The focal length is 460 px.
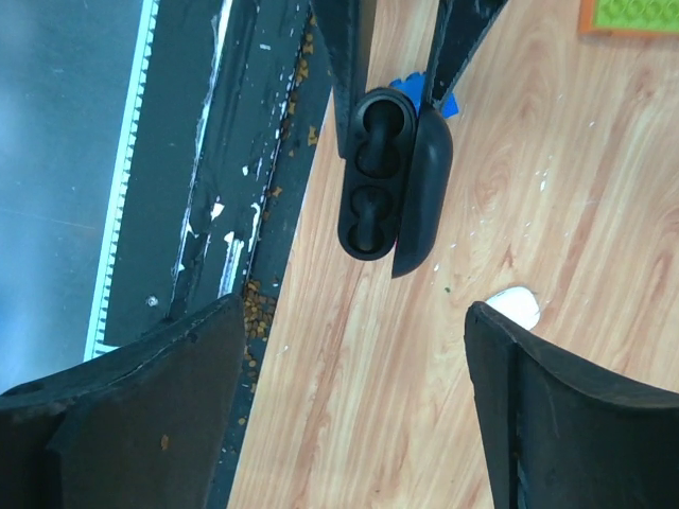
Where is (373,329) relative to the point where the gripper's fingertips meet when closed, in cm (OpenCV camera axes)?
(3.0, 5.6, 29.6)

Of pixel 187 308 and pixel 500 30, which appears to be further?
pixel 187 308

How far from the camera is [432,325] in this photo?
1.458 feet

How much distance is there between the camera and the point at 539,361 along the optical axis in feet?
0.287

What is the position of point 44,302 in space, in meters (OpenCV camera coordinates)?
(-0.270, 0.044, 0.436)

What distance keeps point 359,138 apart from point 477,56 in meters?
0.282

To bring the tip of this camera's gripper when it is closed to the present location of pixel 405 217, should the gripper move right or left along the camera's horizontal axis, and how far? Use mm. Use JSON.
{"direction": "right", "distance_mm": 18}

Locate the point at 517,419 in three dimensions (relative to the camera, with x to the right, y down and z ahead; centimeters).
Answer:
(3.7, 3.4, 9.1)

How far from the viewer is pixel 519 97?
0.395 m

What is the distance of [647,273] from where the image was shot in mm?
433

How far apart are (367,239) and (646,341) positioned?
0.423 m

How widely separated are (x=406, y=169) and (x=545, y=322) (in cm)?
34.8

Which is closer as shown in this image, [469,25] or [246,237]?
[469,25]

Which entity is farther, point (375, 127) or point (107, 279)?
point (107, 279)

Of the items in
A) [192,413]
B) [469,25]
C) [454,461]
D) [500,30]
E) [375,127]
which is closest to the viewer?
[192,413]

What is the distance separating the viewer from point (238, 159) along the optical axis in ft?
1.339

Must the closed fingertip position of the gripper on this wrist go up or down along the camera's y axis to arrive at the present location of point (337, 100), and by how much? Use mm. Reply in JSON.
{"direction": "up", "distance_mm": 74}

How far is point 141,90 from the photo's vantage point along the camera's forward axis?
1.285 feet

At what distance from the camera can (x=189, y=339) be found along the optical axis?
4.34 inches

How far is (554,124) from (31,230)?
1.569ft

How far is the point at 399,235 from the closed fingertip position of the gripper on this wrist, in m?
0.031

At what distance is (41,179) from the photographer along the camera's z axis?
40.9 cm

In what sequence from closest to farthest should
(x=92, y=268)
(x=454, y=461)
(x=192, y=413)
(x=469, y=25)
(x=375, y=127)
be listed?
(x=192, y=413)
(x=469, y=25)
(x=375, y=127)
(x=92, y=268)
(x=454, y=461)

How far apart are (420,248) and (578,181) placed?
12.89 inches

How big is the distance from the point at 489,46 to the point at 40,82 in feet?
1.244

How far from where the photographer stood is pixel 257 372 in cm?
47.0

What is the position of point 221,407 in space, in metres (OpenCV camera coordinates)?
(-0.032, 0.042, 0.126)
